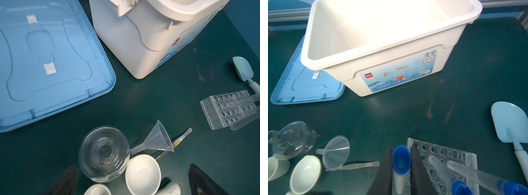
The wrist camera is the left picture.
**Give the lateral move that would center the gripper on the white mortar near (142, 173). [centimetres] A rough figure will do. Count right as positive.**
2

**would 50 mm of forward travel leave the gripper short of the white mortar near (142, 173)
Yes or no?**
Yes.

